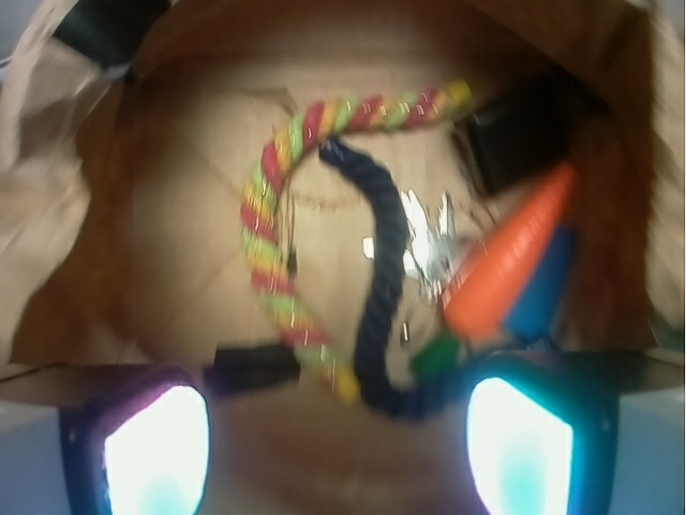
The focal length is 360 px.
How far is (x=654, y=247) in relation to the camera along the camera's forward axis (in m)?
0.100

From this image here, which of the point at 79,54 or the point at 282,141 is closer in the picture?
the point at 79,54

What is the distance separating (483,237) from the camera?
0.192 m

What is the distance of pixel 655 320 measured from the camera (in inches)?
4.07

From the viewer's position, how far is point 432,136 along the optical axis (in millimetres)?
200

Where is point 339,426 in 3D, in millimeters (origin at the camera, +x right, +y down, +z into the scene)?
(7, 92, 197)

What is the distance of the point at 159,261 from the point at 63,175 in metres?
0.104

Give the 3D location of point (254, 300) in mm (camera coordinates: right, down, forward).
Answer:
(-40, 22, 201)

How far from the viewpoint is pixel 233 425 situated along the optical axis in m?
0.198

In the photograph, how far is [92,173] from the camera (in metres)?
0.175

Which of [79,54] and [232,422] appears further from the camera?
[232,422]

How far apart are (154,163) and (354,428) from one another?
0.616 ft

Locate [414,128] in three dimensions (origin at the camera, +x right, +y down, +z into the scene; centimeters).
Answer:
(5.0, -7.7, 20.0)

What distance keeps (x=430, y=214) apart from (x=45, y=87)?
0.580 feet

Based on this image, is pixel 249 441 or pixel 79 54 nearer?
pixel 79 54

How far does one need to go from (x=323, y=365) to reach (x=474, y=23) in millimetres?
197

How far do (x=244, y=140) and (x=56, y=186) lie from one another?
0.377 feet

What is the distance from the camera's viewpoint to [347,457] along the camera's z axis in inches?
7.75

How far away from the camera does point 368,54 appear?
19.4 cm

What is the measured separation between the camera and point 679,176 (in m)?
0.093

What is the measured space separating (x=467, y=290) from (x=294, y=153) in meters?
0.115
